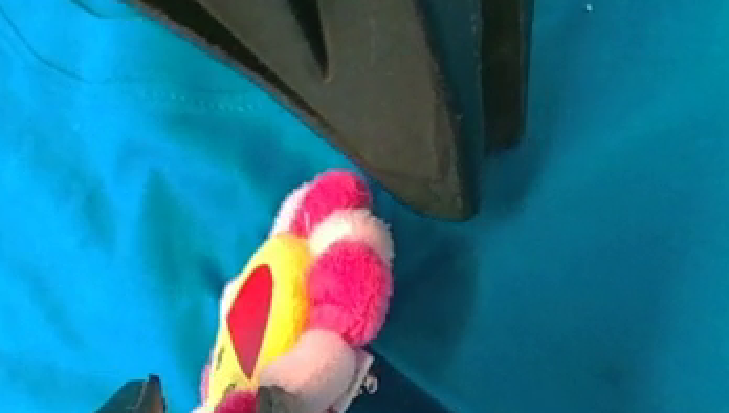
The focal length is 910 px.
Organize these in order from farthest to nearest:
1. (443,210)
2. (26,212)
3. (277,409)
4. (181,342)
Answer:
(26,212) > (181,342) > (443,210) > (277,409)

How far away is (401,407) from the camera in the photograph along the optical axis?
0.578 feet

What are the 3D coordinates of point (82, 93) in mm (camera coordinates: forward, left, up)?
(228, 72, 29)

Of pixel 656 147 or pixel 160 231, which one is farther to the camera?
pixel 160 231

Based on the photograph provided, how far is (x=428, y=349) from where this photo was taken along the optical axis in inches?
6.90

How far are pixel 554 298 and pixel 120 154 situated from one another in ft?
0.36

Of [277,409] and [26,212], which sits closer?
[277,409]

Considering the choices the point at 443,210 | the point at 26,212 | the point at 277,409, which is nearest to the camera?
the point at 277,409

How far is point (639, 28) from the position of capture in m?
0.17

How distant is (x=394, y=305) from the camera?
0.591 feet

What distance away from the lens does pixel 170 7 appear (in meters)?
0.14

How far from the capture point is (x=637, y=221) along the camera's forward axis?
16.1cm

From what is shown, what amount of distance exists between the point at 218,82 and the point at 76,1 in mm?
54

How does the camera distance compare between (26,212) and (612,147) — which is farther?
(26,212)

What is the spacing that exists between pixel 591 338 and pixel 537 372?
0.01m

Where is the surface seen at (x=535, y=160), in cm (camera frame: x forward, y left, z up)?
(17.1, -3.0, 0.8)

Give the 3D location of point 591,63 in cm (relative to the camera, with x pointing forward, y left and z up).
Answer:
(16.9, -3.9, 2.4)

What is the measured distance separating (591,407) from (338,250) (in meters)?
0.05

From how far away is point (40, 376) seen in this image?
0.725 ft

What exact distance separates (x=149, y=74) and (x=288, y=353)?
101 mm

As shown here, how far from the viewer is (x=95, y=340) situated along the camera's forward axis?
0.705ft

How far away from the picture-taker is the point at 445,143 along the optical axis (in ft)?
0.47
